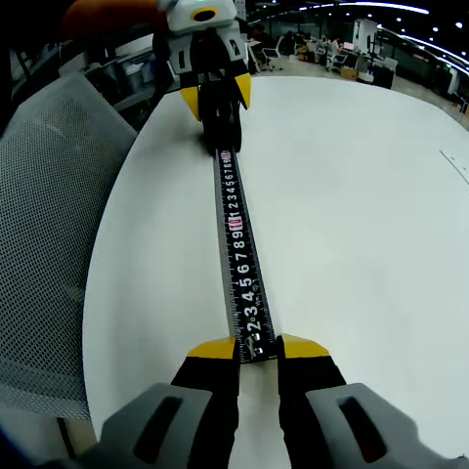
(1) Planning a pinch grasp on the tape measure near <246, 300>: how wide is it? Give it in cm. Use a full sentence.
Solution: The tape measure near <246, 300> is approximately 2.5 centimeters in width.
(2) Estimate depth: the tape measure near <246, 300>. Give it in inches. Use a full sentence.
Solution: The range from the camera to the tape measure near <246, 300> is 5.1 inches.
